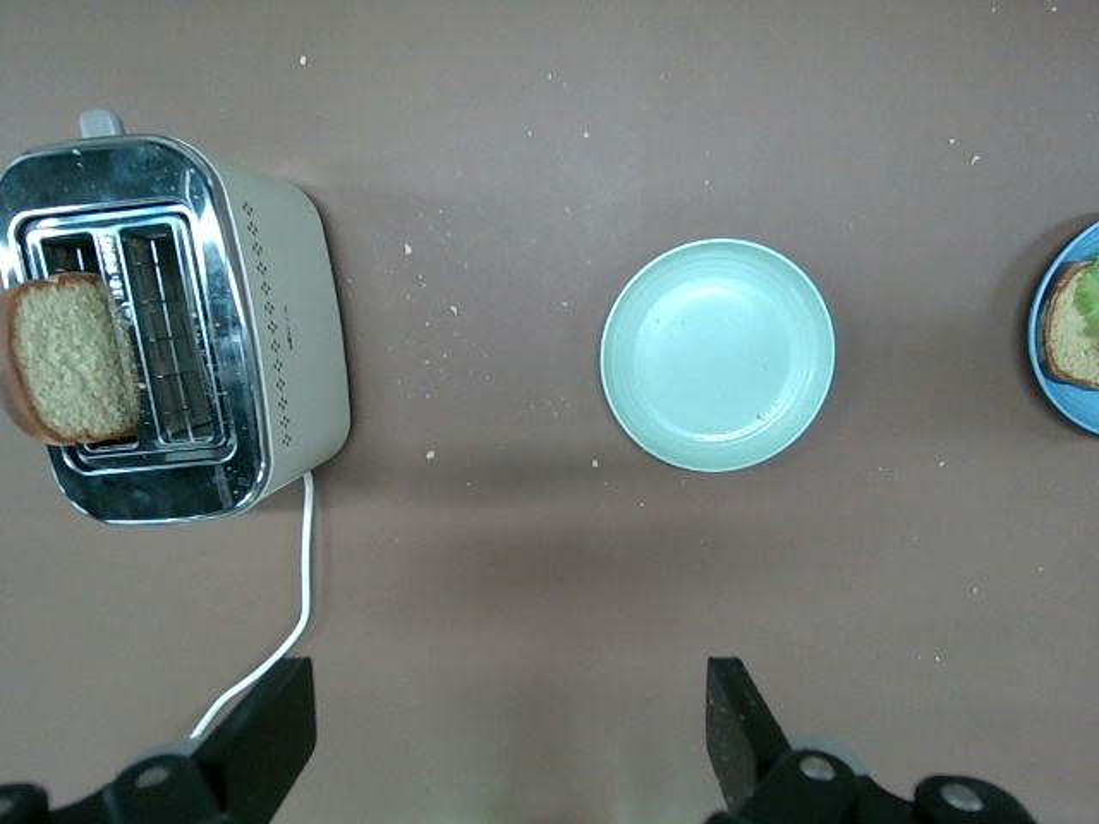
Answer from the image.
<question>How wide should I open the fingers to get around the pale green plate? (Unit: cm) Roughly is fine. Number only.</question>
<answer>20</answer>
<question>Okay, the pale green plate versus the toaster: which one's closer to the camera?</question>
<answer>toaster</answer>
